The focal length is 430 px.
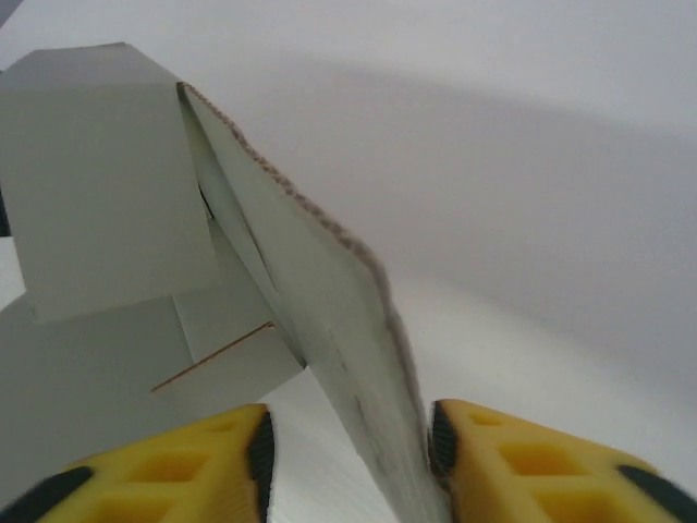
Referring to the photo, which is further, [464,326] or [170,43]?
[170,43]

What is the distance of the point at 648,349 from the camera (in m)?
0.209

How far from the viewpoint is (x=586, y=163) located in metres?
0.250

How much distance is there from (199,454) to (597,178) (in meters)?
0.255

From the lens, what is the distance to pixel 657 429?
0.647 ft

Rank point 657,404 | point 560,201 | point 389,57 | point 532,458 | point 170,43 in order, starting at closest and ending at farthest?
point 532,458
point 657,404
point 560,201
point 389,57
point 170,43

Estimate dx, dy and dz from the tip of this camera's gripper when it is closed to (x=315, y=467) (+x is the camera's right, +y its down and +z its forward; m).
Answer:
(-0.021, 0.079, 0.141)

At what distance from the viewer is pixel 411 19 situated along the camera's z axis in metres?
0.326

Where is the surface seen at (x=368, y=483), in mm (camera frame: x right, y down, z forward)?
(9, 118, 225)

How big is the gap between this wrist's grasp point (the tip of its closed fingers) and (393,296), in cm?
16.4

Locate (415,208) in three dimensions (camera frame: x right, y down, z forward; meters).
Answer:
(0.041, -0.033, 0.271)

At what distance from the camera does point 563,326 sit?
8.79 inches

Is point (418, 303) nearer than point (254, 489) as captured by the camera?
No

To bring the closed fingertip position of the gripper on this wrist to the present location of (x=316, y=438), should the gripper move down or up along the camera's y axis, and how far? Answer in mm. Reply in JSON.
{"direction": "down", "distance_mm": 65}

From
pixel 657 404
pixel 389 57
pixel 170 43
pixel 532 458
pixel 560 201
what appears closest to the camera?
pixel 532 458

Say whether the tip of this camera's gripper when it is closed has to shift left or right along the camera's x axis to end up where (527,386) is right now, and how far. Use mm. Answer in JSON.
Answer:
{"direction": "right", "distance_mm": 90}

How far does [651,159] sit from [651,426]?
14.5 centimetres

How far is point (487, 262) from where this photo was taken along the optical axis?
24.6cm

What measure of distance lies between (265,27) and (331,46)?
2.91 inches

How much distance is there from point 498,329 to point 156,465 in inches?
7.78

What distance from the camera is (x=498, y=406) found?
8.62 inches

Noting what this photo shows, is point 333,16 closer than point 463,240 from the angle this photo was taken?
No

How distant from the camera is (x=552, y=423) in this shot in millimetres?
210

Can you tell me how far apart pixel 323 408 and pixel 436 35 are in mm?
273

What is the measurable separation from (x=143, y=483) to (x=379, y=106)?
0.946 feet

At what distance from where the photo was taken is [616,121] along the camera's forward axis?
0.830ft

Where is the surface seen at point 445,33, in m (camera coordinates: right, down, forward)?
(0.070, -0.168, 0.312)
